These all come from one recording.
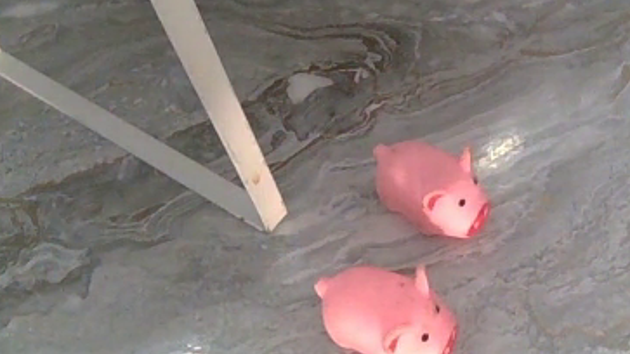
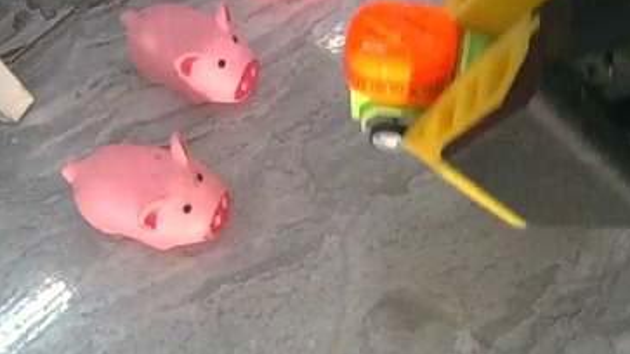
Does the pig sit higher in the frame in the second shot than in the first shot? Yes
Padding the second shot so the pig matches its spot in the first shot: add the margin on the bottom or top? Top
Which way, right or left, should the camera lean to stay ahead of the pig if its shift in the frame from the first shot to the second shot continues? Left
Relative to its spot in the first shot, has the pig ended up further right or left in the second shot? Left
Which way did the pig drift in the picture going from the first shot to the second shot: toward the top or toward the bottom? Toward the top
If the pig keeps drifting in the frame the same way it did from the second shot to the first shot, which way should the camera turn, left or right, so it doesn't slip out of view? Right
